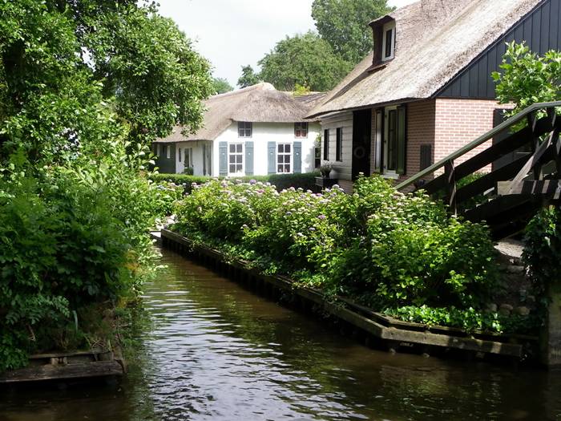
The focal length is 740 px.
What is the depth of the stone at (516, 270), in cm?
1250.0
